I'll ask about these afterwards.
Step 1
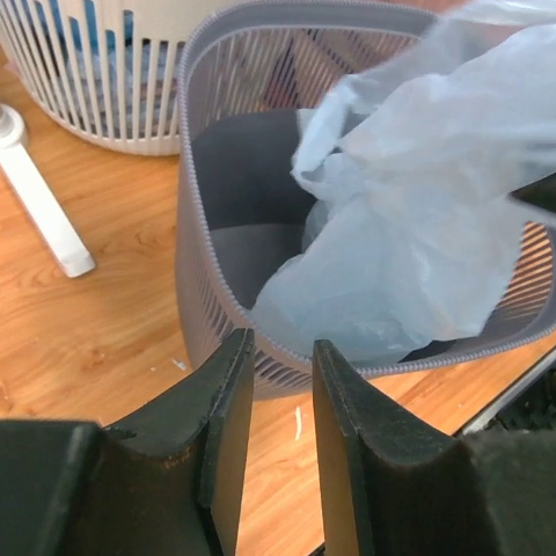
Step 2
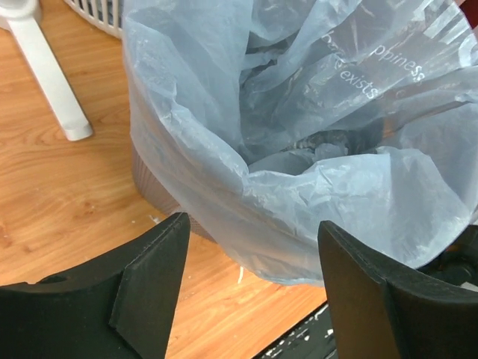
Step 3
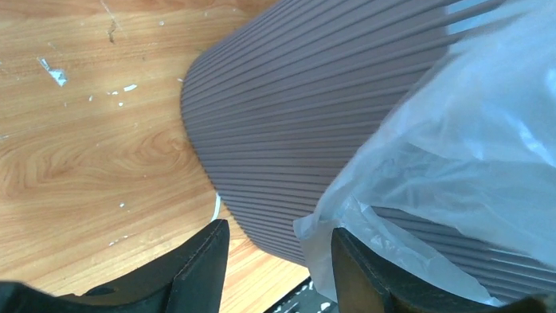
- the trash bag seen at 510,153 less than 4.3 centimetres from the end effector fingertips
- No.
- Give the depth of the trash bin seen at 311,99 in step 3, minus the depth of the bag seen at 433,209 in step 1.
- 3.0 centimetres.
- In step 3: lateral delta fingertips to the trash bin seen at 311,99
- 1.4 centimetres right.
